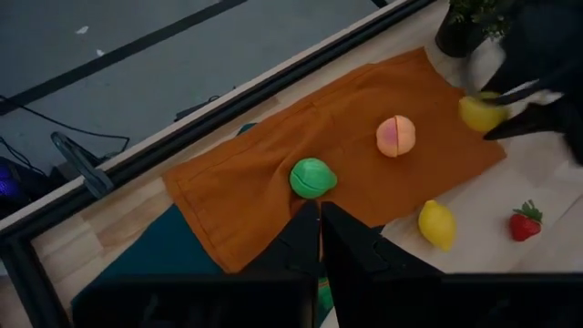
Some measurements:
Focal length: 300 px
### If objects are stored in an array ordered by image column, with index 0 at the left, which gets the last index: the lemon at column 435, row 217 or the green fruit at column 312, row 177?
the lemon

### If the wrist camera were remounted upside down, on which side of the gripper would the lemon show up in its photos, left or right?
left

